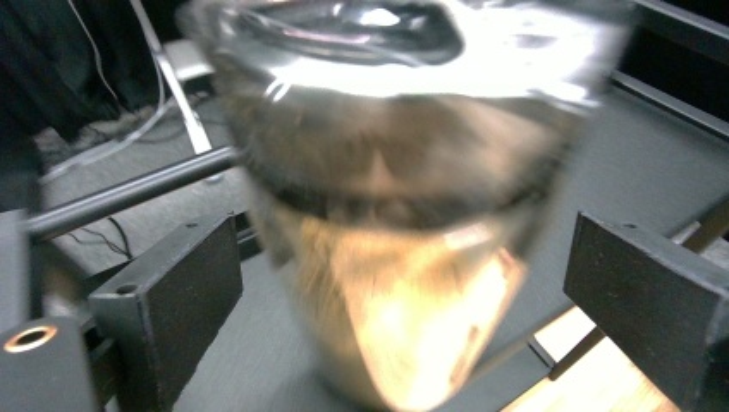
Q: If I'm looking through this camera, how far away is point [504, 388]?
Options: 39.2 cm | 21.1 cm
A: 39.2 cm
